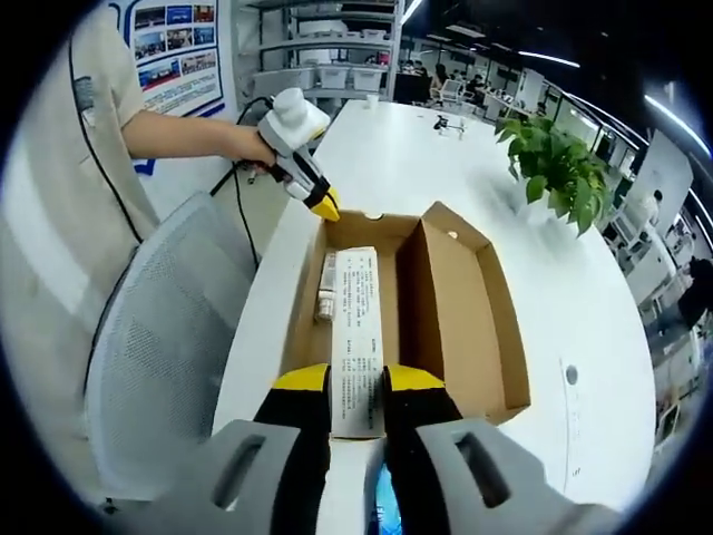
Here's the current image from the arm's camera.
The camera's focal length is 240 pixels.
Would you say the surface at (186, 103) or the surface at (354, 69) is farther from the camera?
surface at (354, 69)
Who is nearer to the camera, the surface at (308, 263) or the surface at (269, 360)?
surface at (269, 360)
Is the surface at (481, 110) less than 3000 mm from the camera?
nope
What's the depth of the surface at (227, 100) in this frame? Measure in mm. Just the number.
1544
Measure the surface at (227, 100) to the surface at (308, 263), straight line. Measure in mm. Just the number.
2204
